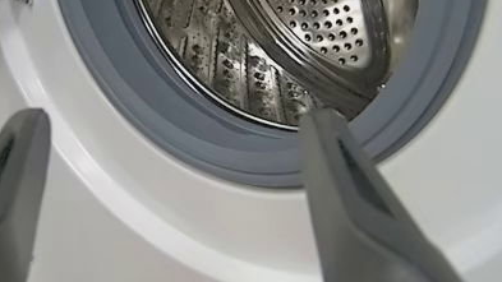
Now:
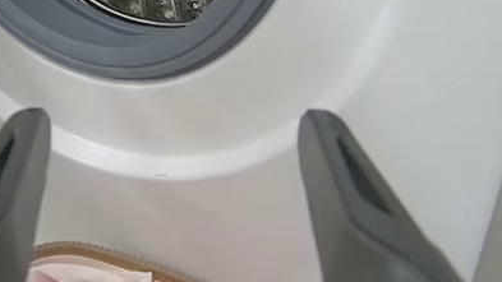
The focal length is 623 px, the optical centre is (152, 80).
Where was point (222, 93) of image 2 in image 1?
hidden
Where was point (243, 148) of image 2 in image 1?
hidden
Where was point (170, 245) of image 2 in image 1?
out of view
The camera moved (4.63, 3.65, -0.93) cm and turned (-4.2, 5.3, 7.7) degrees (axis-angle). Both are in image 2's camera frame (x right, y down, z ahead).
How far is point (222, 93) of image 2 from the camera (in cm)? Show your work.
Match in image 1: hidden, so can't triangulate
Depth by eye: about 44.5 cm
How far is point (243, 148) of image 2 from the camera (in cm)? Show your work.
Match in image 1: hidden, so can't triangulate
Depth by eye: about 44.9 cm
